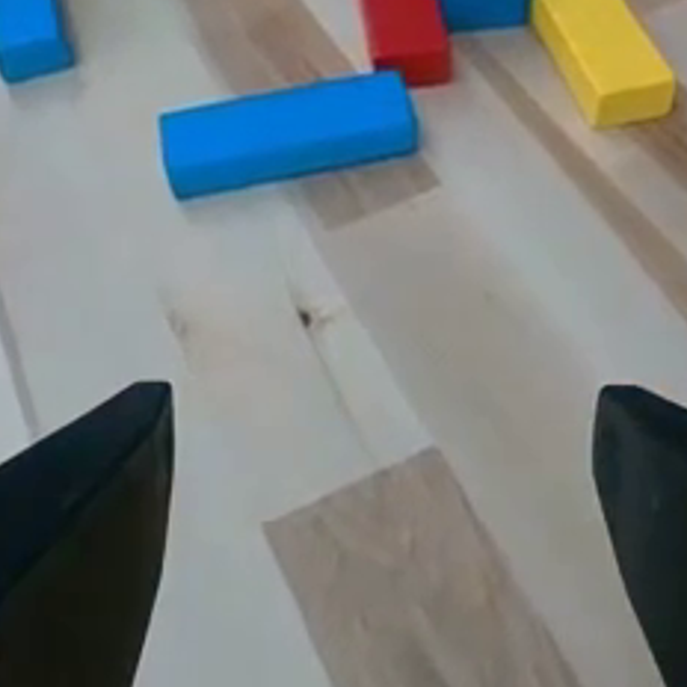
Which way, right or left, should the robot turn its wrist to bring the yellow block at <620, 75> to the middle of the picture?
right

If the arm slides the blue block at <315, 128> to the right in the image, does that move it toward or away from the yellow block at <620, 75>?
toward

